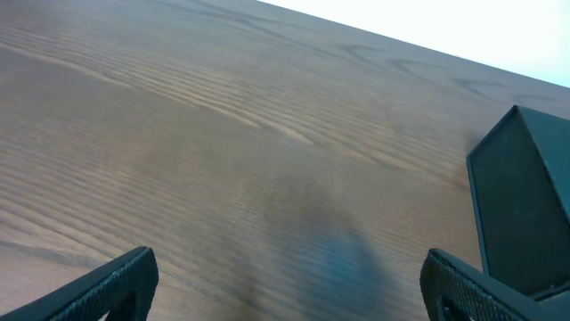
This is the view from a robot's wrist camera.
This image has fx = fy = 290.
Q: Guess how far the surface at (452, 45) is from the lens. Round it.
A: 54 cm
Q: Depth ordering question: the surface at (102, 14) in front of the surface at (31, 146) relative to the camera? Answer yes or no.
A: no
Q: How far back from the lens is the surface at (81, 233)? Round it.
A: 22 cm
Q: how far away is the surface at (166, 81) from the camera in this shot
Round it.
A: 35 cm
